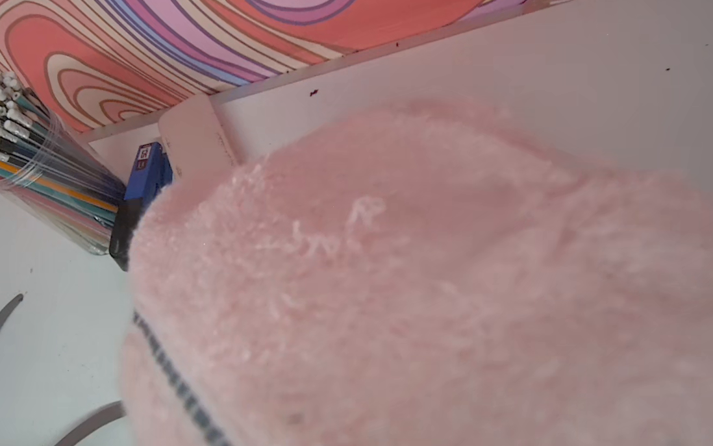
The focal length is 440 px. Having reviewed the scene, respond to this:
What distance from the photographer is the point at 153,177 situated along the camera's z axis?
1.386 feet

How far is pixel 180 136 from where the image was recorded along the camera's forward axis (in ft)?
1.479

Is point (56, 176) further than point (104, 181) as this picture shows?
No

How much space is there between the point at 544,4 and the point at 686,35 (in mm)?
115

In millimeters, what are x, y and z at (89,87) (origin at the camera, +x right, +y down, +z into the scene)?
(-336, -161, 485)

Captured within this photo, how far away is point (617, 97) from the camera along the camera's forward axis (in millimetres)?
441

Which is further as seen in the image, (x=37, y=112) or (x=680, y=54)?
(x=680, y=54)

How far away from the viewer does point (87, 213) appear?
0.381m

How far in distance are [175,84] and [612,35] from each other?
45.3 cm

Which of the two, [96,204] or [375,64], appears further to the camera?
[375,64]

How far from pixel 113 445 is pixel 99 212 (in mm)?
202

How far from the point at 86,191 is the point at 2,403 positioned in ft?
0.750

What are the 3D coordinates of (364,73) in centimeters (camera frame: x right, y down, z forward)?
(0.4, -15.5, 49.5)

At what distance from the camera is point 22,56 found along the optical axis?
1.407ft

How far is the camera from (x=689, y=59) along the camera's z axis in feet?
1.470

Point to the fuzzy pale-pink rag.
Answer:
(485,356)

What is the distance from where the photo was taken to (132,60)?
18.37 inches

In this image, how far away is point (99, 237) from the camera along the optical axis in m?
0.411
